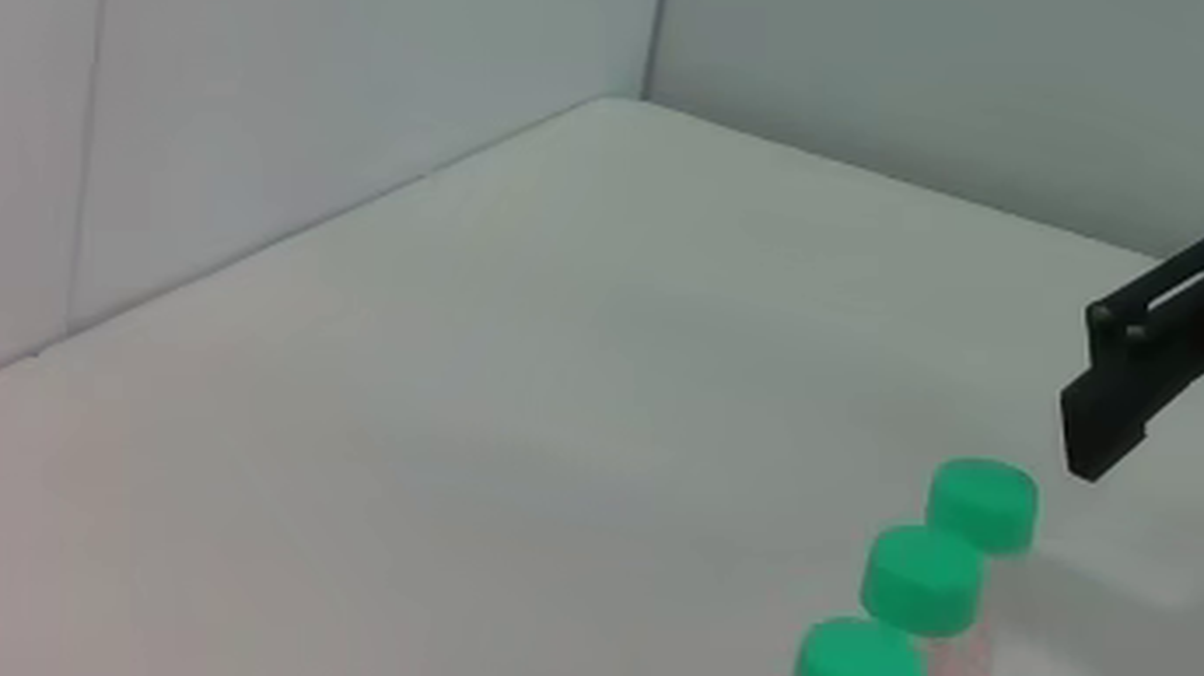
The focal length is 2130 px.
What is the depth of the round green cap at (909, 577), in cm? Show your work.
Physical size ≈ 2.0 cm
Edges: (866, 567), (978, 595)
Size in pixels = sqrt((978 - 866)^2 + (595 - 567)^2) = 115 px
Depth = focal length * physical size / size in pixels = 2130 * 2.0 / 115 = 37.0 cm
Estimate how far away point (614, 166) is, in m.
0.888
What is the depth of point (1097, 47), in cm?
93.2
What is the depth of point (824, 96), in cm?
97.8
